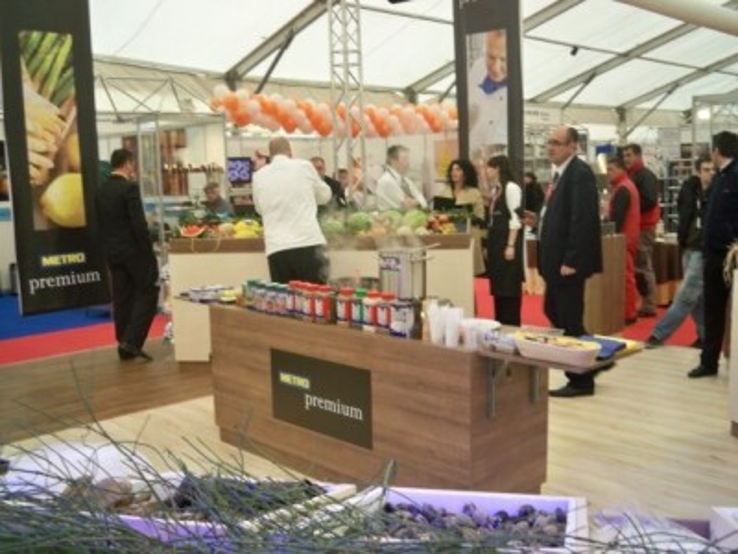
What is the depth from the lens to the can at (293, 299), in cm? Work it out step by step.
Edges: (294, 281), (295, 314)
True size across the view ~ 17.4 cm
Size in pixels = sqrt((295 - 294)**2 + (314 - 281)**2) = 33 px
Focal length ~ 790 px
Distance from the camera = focal length * true size / size in pixels = 790 * 17.4 / 33 = 416.5 cm
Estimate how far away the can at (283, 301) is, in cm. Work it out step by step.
Edges: (284, 284), (284, 315)
True size across the view ~ 16.2 cm
Size in pixels = 315 - 284 = 31 px
Distance from the camera = focal length * true size / size in pixels = 790 * 16.2 / 31 = 412.8 cm
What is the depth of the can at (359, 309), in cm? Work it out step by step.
Edges: (359, 288), (356, 325)
True size across the view ~ 17.3 cm
Size in pixels = sqrt((359 - 356)**2 + (325 - 288)**2) = 37 px
Distance from the camera = focal length * true size / size in pixels = 790 * 17.3 / 37 = 369.4 cm
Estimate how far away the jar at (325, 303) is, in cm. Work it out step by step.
Edges: (324, 285), (324, 322)
True size across the view ~ 18.2 cm
Size in pixels = 322 - 285 = 37 px
Distance from the camera = focal length * true size / size in pixels = 790 * 18.2 / 37 = 388.6 cm
